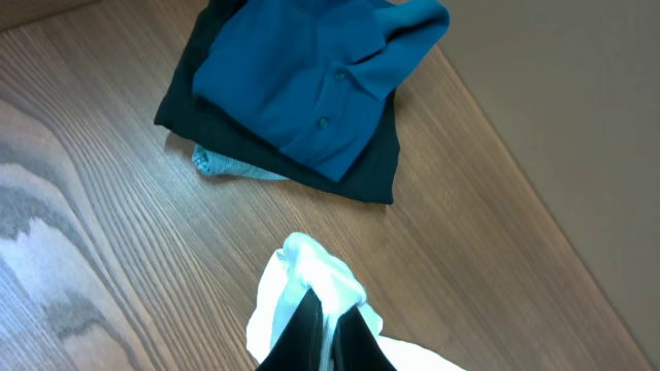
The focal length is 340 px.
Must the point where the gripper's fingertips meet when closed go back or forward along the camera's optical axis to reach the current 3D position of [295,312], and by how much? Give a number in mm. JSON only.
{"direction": "back", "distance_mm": 18}

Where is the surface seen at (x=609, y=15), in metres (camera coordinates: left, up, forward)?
(-0.318, 0.194, 0.377)

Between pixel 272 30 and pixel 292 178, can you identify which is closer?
pixel 272 30

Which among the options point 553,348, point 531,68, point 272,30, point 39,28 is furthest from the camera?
point 553,348

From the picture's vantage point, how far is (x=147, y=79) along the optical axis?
421mm

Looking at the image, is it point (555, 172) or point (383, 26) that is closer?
point (383, 26)

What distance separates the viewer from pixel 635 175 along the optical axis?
438 mm

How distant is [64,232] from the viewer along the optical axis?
36.2cm

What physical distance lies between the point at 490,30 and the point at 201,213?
487 millimetres

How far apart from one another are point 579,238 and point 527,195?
0.111m

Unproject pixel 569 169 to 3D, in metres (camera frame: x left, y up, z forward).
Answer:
(-0.367, 0.026, 0.508)

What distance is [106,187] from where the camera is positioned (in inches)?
15.06

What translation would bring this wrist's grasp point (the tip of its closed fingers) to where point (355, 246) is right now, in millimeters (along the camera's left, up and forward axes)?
(-35, -49, 361)

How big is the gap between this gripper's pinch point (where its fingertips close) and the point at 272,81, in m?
0.290

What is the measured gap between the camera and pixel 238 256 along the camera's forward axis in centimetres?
41.0

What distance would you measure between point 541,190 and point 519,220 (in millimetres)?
72

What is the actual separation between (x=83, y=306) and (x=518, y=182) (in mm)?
636

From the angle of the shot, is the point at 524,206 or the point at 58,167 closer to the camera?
the point at 58,167

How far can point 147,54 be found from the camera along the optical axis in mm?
427

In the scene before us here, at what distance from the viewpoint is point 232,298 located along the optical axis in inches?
15.66

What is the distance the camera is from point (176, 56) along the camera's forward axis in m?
0.438

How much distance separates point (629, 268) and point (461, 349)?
30.1cm

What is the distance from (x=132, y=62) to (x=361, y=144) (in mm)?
307

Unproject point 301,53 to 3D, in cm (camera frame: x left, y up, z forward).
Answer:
(3.1, 14.2, 35.6)

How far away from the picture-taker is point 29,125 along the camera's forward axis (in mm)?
372

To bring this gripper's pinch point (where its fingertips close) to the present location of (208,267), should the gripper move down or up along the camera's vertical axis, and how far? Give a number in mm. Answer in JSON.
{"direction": "down", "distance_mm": 63}

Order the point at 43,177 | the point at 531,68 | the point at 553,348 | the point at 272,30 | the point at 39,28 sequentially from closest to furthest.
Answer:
the point at 272,30, the point at 43,177, the point at 39,28, the point at 531,68, the point at 553,348
